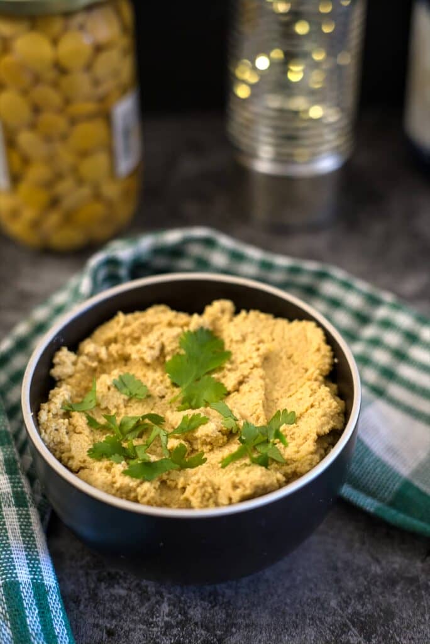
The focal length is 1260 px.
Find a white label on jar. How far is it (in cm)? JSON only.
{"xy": [126, 134], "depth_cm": 70.3}
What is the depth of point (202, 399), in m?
0.52
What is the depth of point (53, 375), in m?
0.54
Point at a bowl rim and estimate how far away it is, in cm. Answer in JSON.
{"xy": [183, 511], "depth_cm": 46.7}
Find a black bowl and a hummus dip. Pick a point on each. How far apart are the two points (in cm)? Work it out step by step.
Black bowl: pixel (189, 528), depth ~ 47.0 cm
Hummus dip: pixel (249, 395), depth ~ 52.1 cm
Difference across the image ~ 5.2 cm
Depth difference = 52.1 - 47.0 = 5.1 cm
Straight-line distance = sqrt(difference across the image**2 + depth difference**2) = sqrt(5.2**2 + 5.1**2) = 7.3 cm
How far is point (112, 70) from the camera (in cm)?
67.1
